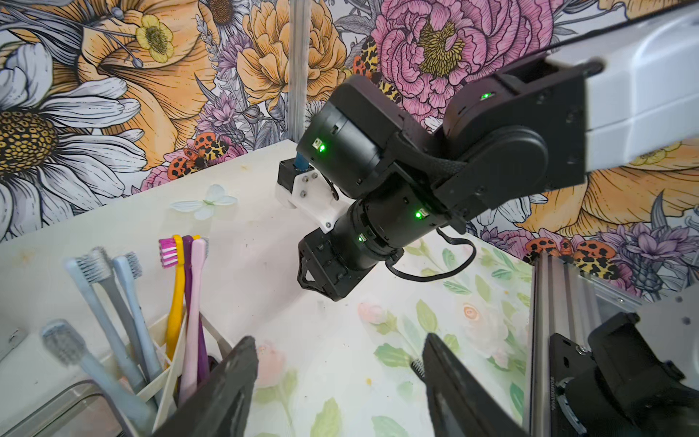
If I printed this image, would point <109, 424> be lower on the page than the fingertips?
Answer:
Yes.
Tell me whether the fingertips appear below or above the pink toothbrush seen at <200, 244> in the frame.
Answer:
In the frame, the fingertips are below the pink toothbrush seen at <200, 244>.
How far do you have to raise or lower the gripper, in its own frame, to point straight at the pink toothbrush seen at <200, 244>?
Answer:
It's 2.4 cm down in the gripper's frame.
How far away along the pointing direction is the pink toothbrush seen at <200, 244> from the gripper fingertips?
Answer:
10.3 cm ahead.
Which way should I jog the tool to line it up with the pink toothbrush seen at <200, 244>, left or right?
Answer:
It's left for the pink toothbrush seen at <200, 244>.
